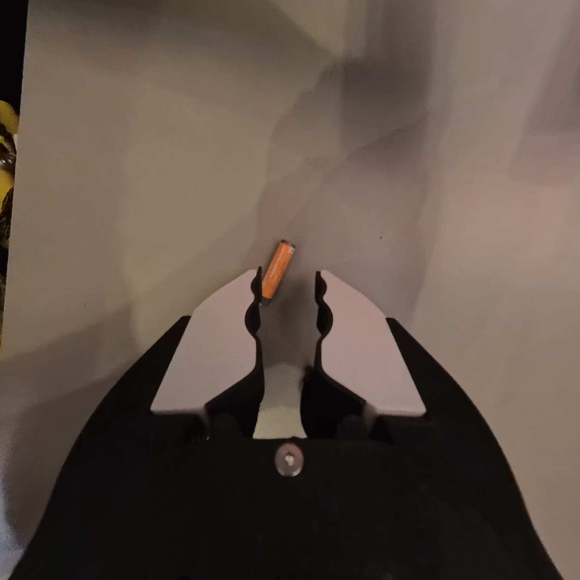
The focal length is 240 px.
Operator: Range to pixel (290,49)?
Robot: 14.6 cm.
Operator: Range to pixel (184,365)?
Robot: 7.3 cm.
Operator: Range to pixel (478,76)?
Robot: 14.4 cm.
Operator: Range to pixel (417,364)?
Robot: 7.5 cm.
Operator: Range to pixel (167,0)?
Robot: 14.5 cm.
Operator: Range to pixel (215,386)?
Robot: 6.7 cm.
